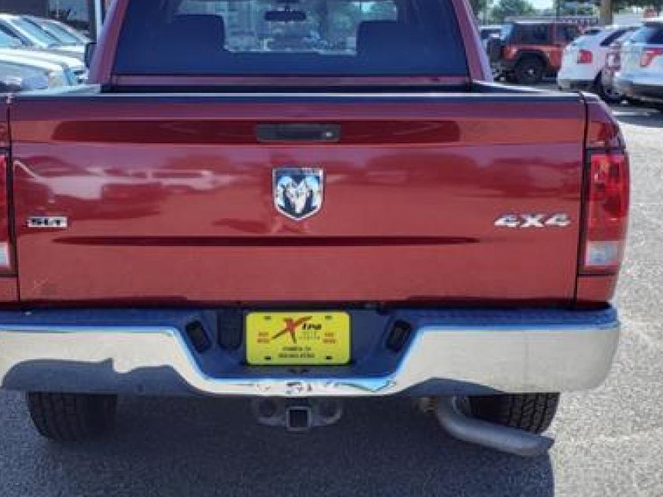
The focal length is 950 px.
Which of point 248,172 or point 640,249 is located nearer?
point 248,172

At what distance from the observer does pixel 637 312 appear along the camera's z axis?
5.77 metres

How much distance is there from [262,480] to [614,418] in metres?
1.62

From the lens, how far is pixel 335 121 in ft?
9.02

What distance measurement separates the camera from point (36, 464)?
11.8 ft

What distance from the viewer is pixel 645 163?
38.6ft

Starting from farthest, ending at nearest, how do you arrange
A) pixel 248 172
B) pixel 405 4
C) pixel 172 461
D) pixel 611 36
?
pixel 611 36 → pixel 405 4 → pixel 172 461 → pixel 248 172

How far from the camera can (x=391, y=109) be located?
2767 millimetres

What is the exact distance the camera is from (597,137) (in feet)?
9.25

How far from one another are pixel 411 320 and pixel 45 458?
5.53ft

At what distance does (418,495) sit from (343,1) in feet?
7.47

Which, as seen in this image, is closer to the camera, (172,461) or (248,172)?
(248,172)

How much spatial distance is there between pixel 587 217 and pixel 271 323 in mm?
987

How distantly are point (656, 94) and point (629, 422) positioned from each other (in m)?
13.7

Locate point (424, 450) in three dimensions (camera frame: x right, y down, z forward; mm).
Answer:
(369, 806, 3808)

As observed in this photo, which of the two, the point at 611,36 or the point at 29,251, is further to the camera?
the point at 611,36

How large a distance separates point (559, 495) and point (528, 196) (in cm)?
124

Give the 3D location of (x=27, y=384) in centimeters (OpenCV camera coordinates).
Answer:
(-92, 41, 284)

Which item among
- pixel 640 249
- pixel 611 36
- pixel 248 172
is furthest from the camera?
pixel 611 36

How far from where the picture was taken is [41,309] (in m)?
2.85

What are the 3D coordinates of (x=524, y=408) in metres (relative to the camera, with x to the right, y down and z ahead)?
(0.71, 0.59, 3.53)

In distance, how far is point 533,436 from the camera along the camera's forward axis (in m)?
3.22

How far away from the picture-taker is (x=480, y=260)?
2.84 m
